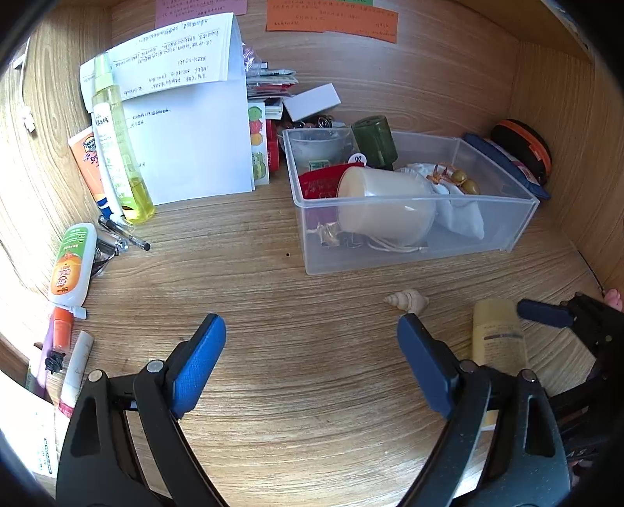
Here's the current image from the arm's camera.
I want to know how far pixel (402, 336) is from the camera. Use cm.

10.2 cm

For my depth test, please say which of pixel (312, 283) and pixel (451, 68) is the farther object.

Pixel (451, 68)

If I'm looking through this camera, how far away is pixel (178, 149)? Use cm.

23.0 cm

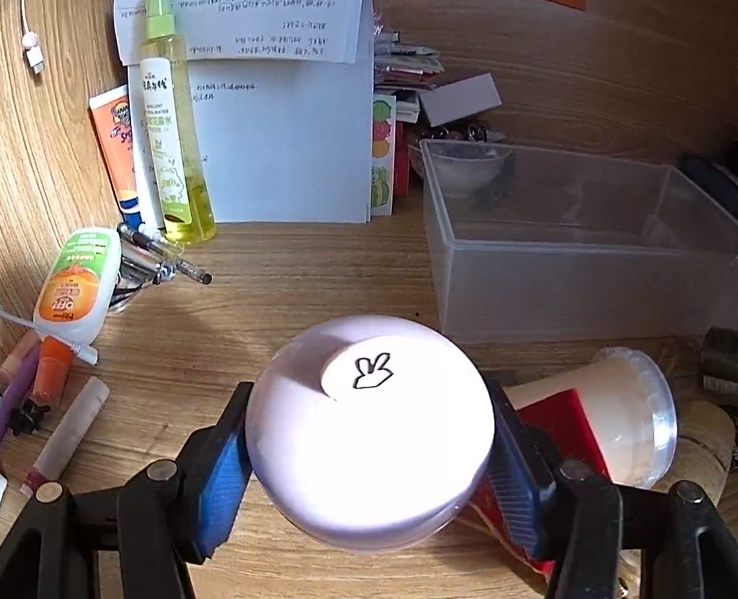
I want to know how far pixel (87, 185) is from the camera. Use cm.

27.8 cm

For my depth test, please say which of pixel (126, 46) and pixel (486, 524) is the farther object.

Pixel (126, 46)

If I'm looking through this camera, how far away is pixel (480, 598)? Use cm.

12.8 cm

